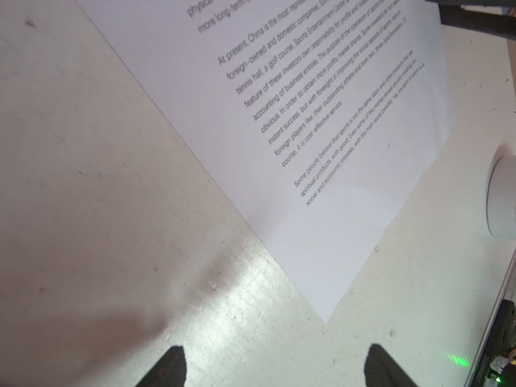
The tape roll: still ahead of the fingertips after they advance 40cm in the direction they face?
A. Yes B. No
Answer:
B
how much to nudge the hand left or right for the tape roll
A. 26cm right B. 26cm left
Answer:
A
